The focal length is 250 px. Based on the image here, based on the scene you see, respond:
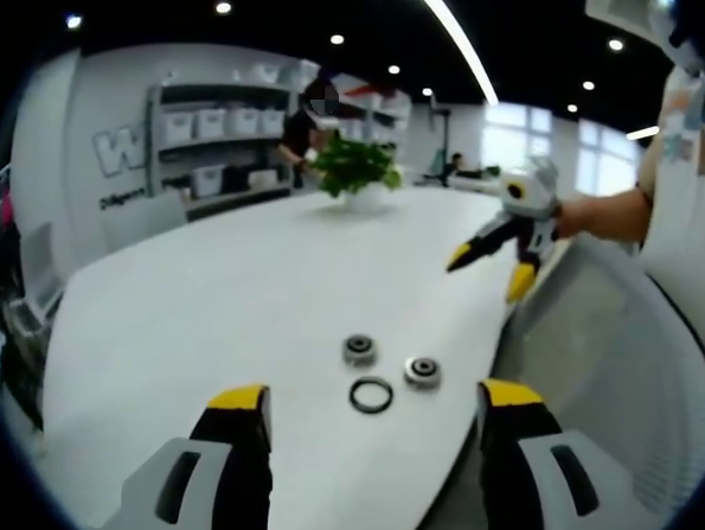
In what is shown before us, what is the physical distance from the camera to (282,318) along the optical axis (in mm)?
373

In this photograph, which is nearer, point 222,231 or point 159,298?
point 159,298

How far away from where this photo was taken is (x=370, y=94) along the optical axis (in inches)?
120.01

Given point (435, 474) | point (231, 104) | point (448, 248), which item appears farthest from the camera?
point (231, 104)

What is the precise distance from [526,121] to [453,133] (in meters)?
1.561

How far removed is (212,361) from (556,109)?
5.614 metres

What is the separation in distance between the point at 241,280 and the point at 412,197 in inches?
43.86

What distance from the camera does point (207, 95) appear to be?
167.4 cm

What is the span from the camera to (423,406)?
0.227 m

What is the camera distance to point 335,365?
28.7 cm

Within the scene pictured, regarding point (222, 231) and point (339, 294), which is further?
point (222, 231)

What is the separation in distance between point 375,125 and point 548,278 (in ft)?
12.313

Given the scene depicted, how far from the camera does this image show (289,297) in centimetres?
42.8

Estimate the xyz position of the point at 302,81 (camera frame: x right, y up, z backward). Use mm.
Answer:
(-571, 1981, -2166)

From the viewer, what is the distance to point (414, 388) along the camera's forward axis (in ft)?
0.820

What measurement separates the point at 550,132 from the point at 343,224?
16.126ft

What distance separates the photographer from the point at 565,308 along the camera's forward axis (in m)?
0.231

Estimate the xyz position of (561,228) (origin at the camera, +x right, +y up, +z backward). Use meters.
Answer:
(0.296, 0.055, -0.268)

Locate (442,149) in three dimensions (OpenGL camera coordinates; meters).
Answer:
(0.767, 1.005, -1.931)

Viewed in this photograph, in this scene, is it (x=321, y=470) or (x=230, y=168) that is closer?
(x=321, y=470)

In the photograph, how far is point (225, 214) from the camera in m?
1.083

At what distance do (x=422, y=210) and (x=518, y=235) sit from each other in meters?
0.777

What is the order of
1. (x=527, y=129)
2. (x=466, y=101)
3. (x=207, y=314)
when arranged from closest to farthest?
1. (x=207, y=314)
2. (x=527, y=129)
3. (x=466, y=101)
